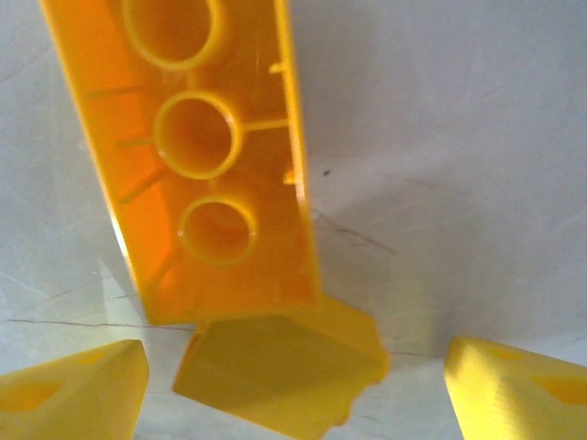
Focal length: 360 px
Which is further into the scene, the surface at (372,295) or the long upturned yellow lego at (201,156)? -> The surface at (372,295).
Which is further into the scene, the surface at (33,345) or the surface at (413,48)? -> The surface at (33,345).
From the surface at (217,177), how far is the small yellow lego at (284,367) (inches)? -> About 1.7 in.
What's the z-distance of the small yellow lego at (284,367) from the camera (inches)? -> About 3.1 in.
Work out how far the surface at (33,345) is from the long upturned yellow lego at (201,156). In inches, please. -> About 3.0 in.
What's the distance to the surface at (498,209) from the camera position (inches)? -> About 3.2 in.
